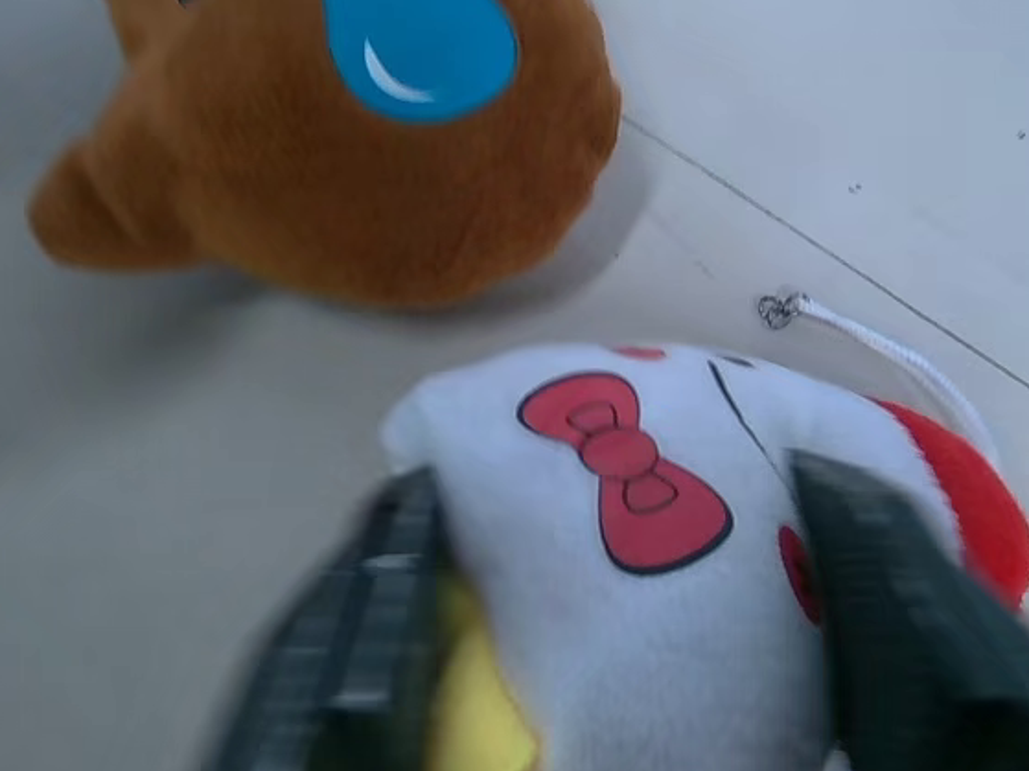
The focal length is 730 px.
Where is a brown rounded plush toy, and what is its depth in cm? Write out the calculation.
Location: (383, 133)
Edges: (91, 132), (615, 132)
Size in the image = 615 - 91 = 524 px
Real size ~ 8.6 cm
Depth = focal length * real size / size in the image = 730 * 8.6 / 524 = 12.0 cm
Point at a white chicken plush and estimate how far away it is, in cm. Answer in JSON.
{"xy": [634, 694], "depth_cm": 7.3}
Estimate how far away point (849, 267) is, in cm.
15.5
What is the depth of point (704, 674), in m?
0.074
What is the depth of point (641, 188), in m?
0.155
